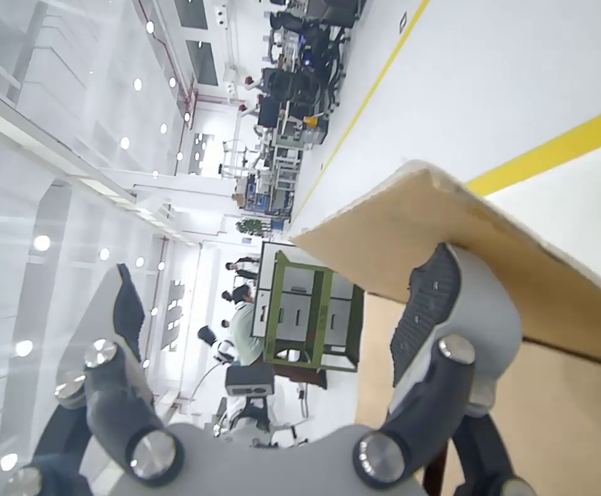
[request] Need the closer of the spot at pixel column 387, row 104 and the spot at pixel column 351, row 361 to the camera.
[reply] spot at pixel column 351, row 361
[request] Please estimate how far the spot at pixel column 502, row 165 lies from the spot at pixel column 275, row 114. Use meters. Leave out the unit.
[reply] 4.02
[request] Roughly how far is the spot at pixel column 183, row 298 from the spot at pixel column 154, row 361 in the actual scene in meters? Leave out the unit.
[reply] 1.66
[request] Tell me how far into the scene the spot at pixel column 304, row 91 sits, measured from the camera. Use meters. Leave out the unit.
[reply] 4.28
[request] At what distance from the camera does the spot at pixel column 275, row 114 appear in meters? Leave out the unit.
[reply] 4.65
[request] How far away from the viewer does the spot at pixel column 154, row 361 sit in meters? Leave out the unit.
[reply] 6.96
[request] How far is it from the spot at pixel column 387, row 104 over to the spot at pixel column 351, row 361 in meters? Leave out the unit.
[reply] 2.08
